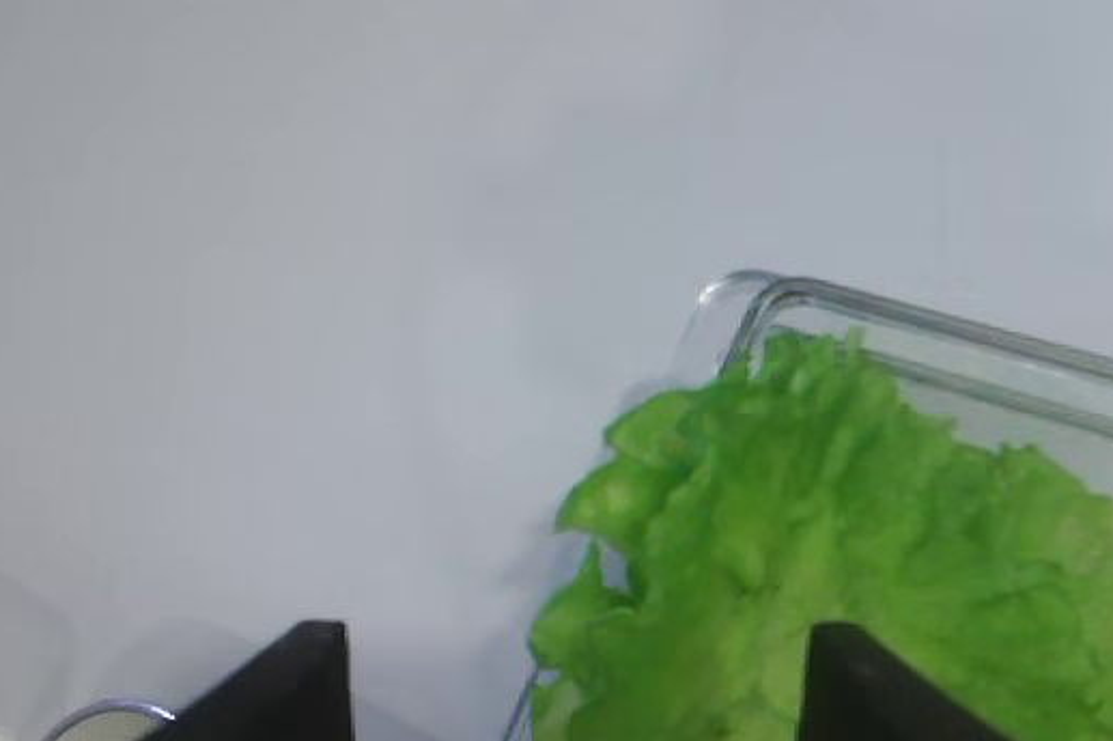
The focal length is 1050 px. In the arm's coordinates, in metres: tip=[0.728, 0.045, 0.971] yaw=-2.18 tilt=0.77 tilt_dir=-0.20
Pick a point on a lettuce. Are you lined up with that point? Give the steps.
Lettuce: at (771, 500)
Spot straight below the gripper: (680, 732)
Gap right in the image ≈ 0.016 m
Gap up in the image ≈ 0.037 m
Image right, in the arm's axes = (cos(yaw), sin(yaw)) = (cos(-2.18), sin(-2.18)) = (-0.572, -0.820)
Image up, in the arm's axes = (-sin(yaw), cos(yaw)) = (0.820, -0.572)
Move = gap right · image right + gap up · image up = 0.016 · (-0.572, -0.820) + 0.037 · (0.820, -0.572) = (0.021, -0.034) m
New position = tip + move = (0.728, 0.045) + (0.021, -0.034) = (0.749, 0.011) m
Distance to move = √(0.021² + (-0.034)²) = 0.040 m
Lined up (within 0.02 m)? 0.040 ≥ 0.02, so no
